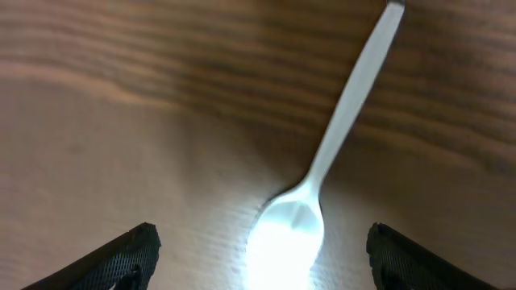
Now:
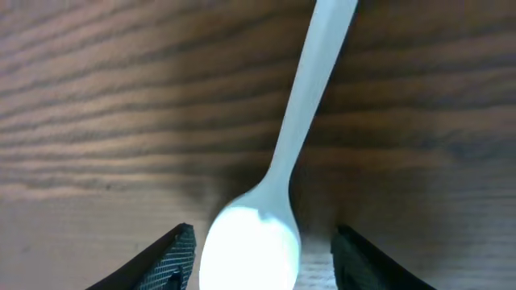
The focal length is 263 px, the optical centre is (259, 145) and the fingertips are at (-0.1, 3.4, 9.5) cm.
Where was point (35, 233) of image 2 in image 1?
[97, 134]
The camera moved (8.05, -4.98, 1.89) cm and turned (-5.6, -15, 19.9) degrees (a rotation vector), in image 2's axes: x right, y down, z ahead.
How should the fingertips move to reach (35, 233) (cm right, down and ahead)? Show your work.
Same point in image 1: (97, 134)
Lens distortion: small
With the camera's turn undone = (97, 134) rotated by (5.6, 15, -19.9) degrees = (180, 150)
Shift in x = 180 - 35 = 145 px
Pixels from centre = 180 - 259 = -79 px
Depth = (focal length × move right - pixels from centre × move ahead) / shift = (263 × 8.05 - (-79) × 1.89) / 145 = (2117.15 - (-149.31)) / 145 = 2266.46 / 145 = 15.6 cm
Right of the camera ≈ -13.5 cm
Down from the camera ≈ 5.3 cm
From the fingertips = (right, down, depth) - fingertips = (-13.5, 5.3, 15.6) - (-0.1, 3.4, 9.5) = (-13.4, 1.9, 6.1) cm
Between the fingers? no
